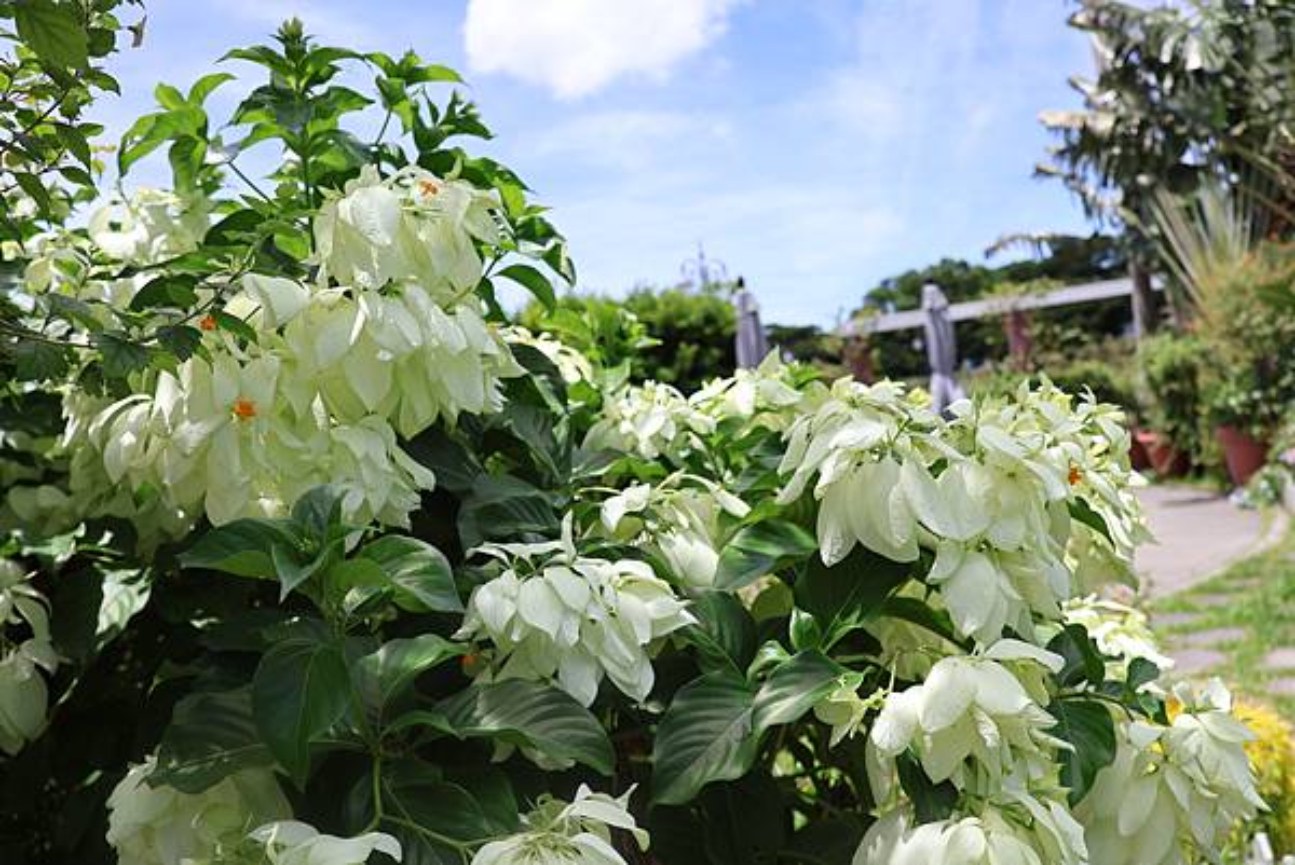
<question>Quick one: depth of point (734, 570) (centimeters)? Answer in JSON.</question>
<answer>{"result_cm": 146}</answer>
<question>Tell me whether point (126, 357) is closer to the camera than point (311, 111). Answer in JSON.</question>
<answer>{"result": true}</answer>
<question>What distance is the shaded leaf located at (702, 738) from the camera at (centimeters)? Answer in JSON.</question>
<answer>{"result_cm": 136}</answer>
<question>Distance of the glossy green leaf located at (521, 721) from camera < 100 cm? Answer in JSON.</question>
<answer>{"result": false}</answer>
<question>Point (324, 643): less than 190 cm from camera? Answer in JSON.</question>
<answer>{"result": true}</answer>
